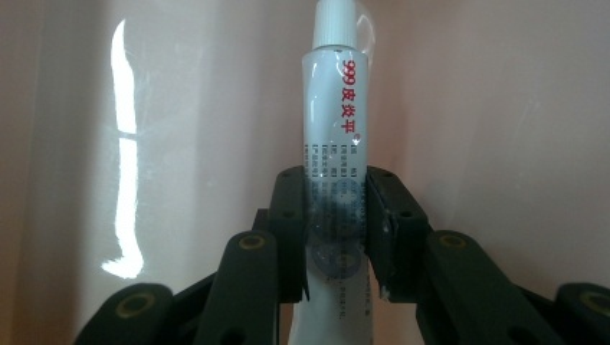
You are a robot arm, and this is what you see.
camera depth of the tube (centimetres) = 9.8
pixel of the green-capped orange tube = Not in this picture
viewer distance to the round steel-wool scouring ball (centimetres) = No round steel-wool scouring ball in this image
